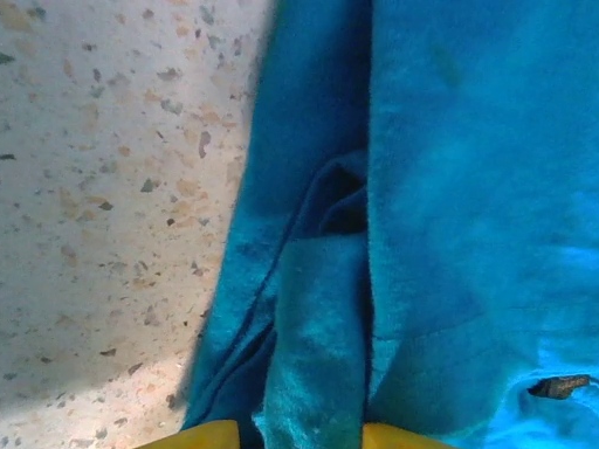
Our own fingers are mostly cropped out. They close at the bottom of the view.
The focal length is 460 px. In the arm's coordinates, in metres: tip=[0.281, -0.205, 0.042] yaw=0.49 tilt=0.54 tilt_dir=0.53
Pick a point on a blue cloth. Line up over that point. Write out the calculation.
Blue cloth: at (449, 228)
Going straight down, the gripper lands at: (298, 447)
Gap right in the picture ≈ 0.044 m
Gap up in the picture ≈ 0.038 m
Picture right, in the arm's axes = (cos(yaw), sin(yaw)) = (cos(0.49), sin(0.49)) = (0.882, 0.471)
Picture up, in the arm's axes = (-sin(yaw), cos(yaw)) = (-0.471, 0.882)
Move = gap right × picture right + gap up × picture up = 0.044 × (0.882, 0.471) + 0.038 × (-0.471, 0.882) = (0.021, 0.054) m
Goal = tip + move = (0.281, -0.205) + (0.021, 0.054) = (0.302, -0.151) m
Distance to move = √(0.021² + 0.054²) = 0.058 m
Lined up before the move (within 0.02 m)? 0.058 ≥ 0.02, so no
